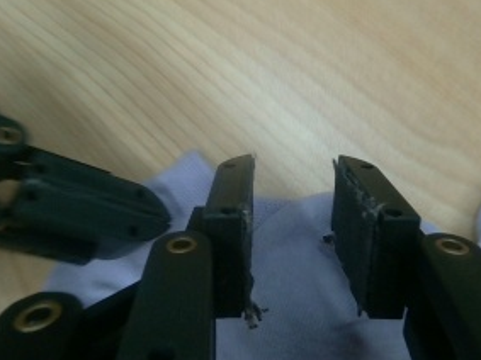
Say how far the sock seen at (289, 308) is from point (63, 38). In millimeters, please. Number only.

145

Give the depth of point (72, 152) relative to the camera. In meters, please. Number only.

0.142

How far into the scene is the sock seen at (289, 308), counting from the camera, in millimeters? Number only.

112

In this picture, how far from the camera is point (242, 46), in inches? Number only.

6.0

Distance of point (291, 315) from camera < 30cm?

yep

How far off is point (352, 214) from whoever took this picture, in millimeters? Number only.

84

